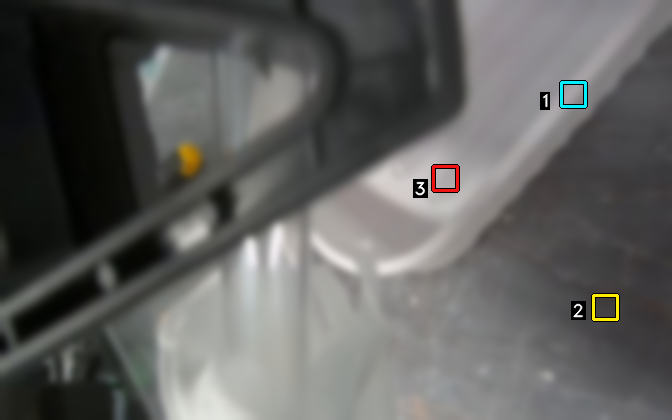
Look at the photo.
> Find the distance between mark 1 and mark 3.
About 8.5 centimetres.
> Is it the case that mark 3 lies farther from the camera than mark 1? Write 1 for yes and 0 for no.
1
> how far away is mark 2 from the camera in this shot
About 20.4 centimetres.
